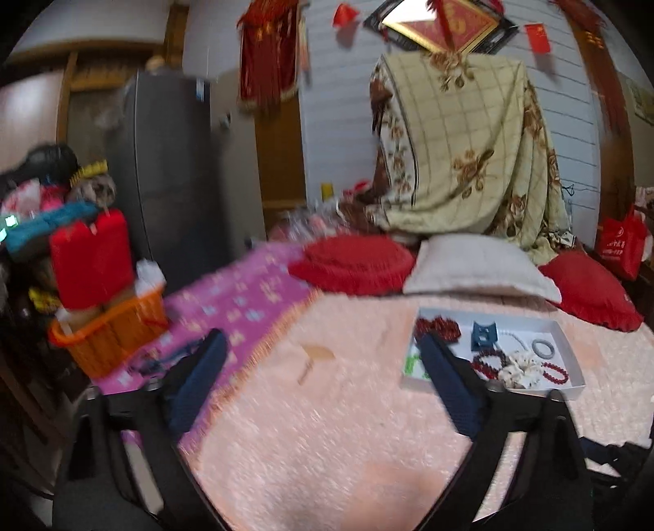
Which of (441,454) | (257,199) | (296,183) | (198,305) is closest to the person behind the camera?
(441,454)

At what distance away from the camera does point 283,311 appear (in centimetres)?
58.4

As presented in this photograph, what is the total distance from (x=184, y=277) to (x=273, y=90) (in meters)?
1.227

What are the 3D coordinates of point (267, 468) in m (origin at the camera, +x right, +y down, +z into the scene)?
(-0.066, 0.241, 0.225)

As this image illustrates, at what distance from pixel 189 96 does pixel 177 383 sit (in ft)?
5.167

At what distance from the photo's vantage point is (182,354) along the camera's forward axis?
428 mm

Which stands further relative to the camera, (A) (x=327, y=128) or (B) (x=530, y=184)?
(A) (x=327, y=128)

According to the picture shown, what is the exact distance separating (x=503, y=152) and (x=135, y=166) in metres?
1.664

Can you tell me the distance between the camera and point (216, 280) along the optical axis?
0.782 m

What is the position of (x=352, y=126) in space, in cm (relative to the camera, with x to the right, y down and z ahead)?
(15.8, -76.7, 120.7)

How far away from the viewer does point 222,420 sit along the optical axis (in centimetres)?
29.1

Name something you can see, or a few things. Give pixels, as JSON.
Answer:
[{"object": "tray", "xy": [572, 359]}]

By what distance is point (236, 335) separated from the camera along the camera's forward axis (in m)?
0.501

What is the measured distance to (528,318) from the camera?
392mm

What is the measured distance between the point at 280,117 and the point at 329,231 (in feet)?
2.718

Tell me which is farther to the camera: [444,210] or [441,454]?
[444,210]

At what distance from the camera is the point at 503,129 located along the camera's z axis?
76.7 cm

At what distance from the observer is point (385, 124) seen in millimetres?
980
